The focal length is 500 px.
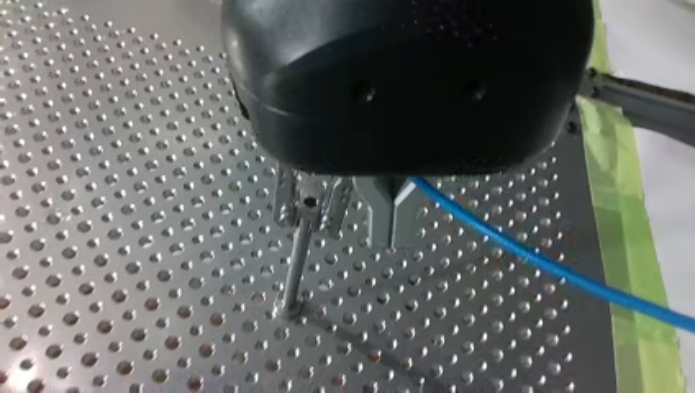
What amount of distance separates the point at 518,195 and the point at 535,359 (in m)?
0.136

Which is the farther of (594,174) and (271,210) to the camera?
(594,174)

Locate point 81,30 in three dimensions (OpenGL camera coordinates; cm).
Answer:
(-22.7, 15.2, -41.6)

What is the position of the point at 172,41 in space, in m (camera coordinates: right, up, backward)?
(-0.155, 0.146, -0.430)

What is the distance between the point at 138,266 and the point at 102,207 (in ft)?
0.167

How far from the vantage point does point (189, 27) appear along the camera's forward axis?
17.43 inches

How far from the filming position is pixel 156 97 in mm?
393

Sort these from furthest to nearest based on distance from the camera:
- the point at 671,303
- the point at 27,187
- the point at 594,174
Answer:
the point at 594,174, the point at 671,303, the point at 27,187

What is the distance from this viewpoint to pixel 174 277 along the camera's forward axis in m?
0.317

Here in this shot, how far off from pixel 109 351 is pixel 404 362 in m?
0.175

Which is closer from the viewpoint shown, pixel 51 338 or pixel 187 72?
pixel 51 338

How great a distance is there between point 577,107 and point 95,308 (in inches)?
17.49

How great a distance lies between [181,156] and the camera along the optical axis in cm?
36.7

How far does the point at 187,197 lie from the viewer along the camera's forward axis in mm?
350

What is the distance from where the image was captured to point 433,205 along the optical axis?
0.386 meters

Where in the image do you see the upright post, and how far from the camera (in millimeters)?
[295,261], 263 millimeters

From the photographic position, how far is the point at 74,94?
1.245 ft

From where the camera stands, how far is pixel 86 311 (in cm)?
29.5
